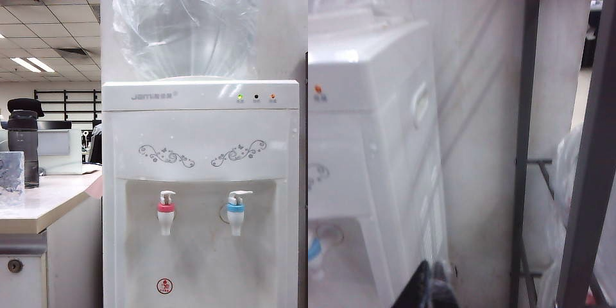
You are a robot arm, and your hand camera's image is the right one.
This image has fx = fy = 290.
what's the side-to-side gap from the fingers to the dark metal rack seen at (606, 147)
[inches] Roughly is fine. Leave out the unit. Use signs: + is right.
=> 4
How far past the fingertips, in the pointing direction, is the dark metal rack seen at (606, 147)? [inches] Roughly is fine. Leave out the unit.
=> 4
